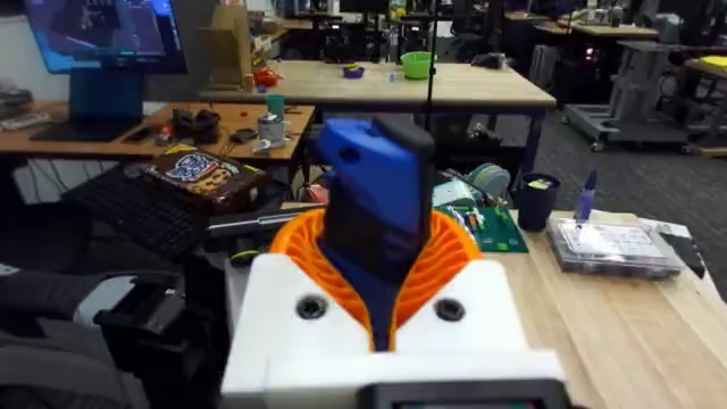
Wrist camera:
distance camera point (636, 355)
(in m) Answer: It's about 0.546 m away.
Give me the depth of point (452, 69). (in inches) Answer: The depth is 104.8 in.
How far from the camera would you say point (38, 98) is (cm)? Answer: That's 195.9 cm.
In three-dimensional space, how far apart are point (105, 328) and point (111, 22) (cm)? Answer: Close to 174.2 cm.
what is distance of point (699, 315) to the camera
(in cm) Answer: About 61.3 cm.
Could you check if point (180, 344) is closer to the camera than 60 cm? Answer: yep
